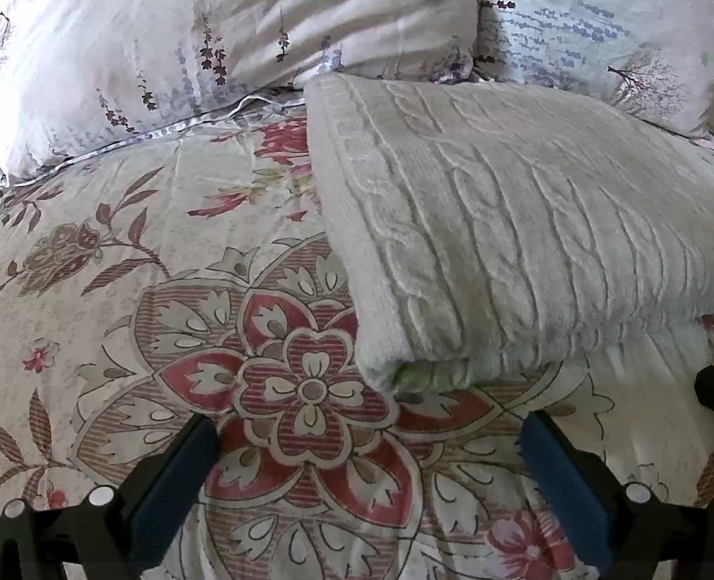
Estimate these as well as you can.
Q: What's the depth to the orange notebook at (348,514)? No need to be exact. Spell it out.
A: No orange notebook in view.
Q: is there a floral bedspread here
A: Yes.
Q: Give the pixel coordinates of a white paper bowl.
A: No white paper bowl in view.
